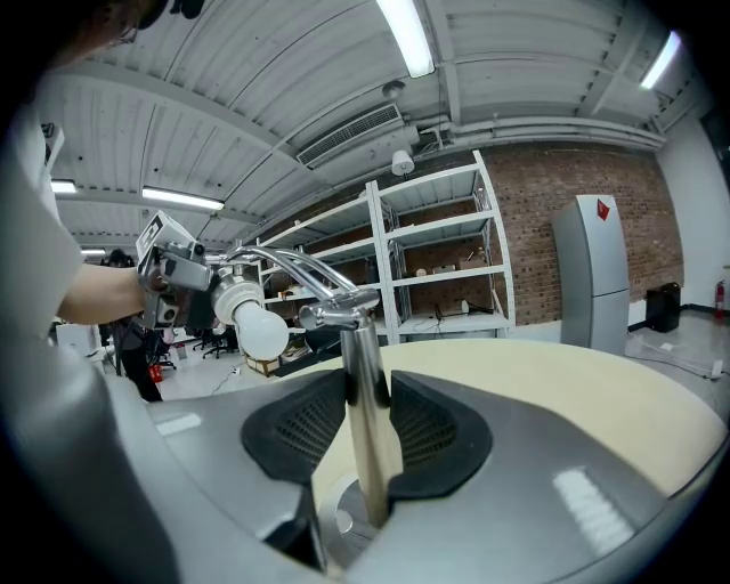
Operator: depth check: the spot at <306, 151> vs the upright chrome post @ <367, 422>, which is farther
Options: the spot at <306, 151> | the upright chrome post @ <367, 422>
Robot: the spot at <306, 151>
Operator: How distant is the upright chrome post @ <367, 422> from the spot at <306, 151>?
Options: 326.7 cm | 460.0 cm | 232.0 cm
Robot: 232.0 cm
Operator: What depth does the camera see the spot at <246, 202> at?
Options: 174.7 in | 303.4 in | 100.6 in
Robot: 100.6 in
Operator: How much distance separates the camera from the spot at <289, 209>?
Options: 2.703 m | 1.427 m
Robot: 2.703 m
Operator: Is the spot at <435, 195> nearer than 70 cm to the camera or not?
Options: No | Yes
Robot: No
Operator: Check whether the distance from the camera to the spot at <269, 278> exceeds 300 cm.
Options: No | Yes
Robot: No
